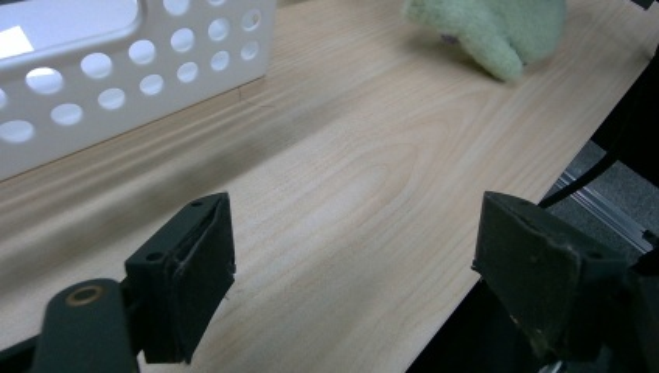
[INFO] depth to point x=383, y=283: 5 inches.
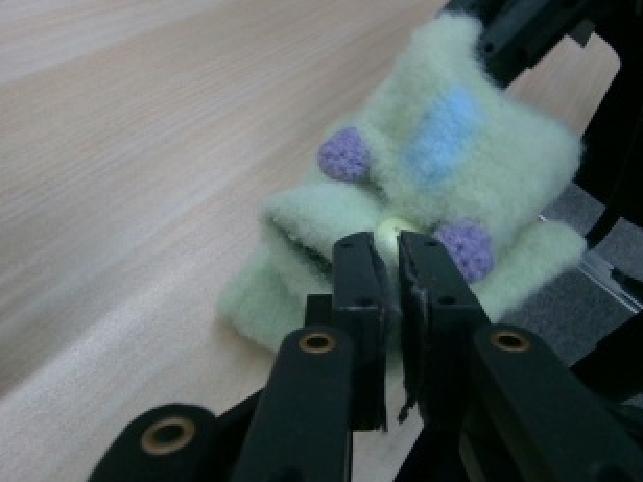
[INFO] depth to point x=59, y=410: 5 inches.
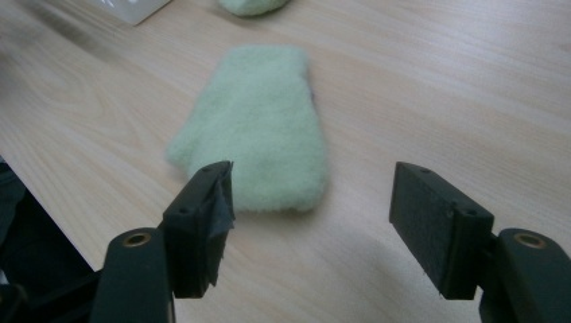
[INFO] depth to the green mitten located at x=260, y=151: 6 inches.
